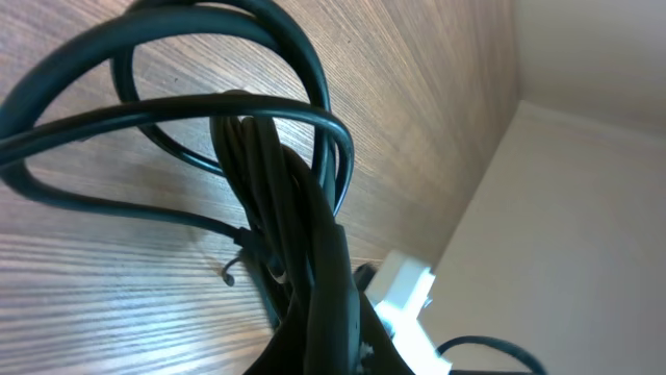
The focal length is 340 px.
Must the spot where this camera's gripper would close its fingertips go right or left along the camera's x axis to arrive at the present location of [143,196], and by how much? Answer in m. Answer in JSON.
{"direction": "left", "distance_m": 0.126}

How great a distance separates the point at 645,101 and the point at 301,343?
89.2cm

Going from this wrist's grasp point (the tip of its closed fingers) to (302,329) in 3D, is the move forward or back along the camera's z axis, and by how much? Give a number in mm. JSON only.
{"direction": "back", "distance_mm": 27}

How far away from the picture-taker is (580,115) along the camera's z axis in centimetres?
83.4

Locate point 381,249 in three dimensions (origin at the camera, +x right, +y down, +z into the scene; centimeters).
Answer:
(8.2, 10.4, 57.9)

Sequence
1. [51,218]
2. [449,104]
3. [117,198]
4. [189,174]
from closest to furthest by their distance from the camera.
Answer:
[51,218] → [117,198] → [189,174] → [449,104]

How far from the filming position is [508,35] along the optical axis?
0.631 metres

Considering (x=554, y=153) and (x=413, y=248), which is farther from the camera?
(x=554, y=153)

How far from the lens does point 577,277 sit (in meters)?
0.786

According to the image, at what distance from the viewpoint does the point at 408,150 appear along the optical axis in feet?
1.643

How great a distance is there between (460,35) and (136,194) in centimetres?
46.1

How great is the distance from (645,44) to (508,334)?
2.208 ft

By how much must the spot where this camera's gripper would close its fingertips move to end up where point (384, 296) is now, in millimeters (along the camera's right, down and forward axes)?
(27, 22, 79)

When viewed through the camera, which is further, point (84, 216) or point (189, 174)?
point (189, 174)

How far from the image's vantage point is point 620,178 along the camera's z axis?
2.535ft

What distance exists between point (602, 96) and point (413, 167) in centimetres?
51.0

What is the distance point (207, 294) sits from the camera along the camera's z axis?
30.6cm

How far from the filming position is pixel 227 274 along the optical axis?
316mm

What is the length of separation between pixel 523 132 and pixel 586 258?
0.348 metres

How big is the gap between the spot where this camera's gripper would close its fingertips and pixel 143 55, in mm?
180

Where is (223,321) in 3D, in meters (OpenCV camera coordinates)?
(-0.111, 0.133, 0.339)

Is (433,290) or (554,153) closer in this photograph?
(554,153)

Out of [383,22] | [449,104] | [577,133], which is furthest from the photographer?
[577,133]

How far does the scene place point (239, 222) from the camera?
30.1 centimetres

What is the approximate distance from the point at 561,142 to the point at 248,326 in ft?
2.859

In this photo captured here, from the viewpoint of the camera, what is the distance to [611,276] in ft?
2.470

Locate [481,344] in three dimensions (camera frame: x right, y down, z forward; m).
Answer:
(0.382, 0.403, 0.867)
